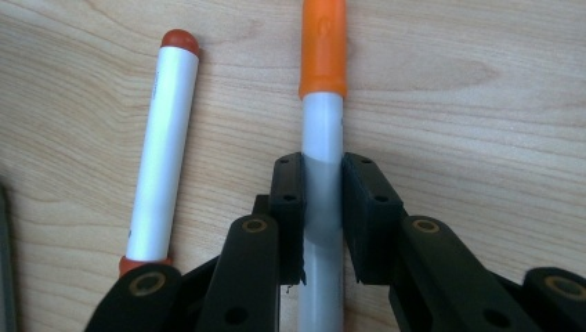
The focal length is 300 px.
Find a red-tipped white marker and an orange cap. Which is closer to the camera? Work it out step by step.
Red-tipped white marker: pixel (161, 148), depth ≈ 11.2 cm
Orange cap: pixel (324, 56), depth ≈ 9.1 cm
Compare the depths: 9.1 < 11.2
Answer: orange cap
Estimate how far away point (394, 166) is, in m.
0.11
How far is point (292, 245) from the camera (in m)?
0.08
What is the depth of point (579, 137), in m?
0.10
